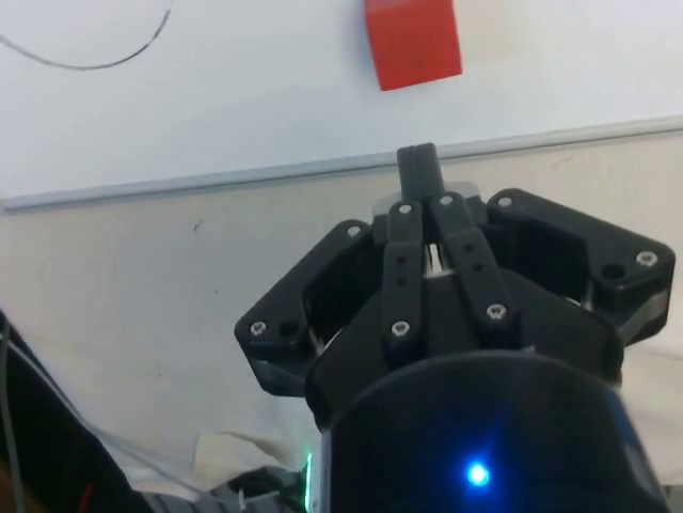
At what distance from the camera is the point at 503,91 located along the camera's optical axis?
1.457 feet

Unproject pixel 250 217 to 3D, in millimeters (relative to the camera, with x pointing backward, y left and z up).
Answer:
(-542, 78, 42)

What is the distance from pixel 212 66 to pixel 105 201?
157mm

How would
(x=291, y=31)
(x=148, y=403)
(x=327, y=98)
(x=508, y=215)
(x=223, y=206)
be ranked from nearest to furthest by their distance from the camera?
(x=508, y=215)
(x=291, y=31)
(x=327, y=98)
(x=223, y=206)
(x=148, y=403)

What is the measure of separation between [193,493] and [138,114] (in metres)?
0.551

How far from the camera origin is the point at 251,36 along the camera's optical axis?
1.405 ft

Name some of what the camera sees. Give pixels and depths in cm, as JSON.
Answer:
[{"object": "whiteboard", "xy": [235, 95], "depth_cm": 45.7}, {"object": "red cube", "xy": [414, 41], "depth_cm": 37.2}]

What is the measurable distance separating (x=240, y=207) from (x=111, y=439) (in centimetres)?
40.9

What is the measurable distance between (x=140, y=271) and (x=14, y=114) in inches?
6.74

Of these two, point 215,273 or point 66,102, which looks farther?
point 215,273

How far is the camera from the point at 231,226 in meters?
0.550

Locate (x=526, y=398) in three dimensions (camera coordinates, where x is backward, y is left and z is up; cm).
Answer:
(-11.2, -3.1, -2.2)

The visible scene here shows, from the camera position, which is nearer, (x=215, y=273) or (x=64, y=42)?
(x=64, y=42)

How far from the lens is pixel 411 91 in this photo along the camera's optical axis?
448 millimetres

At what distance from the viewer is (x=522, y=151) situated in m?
0.479

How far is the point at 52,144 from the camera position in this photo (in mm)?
497

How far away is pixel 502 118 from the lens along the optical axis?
45.8cm

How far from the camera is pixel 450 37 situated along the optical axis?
0.369 metres
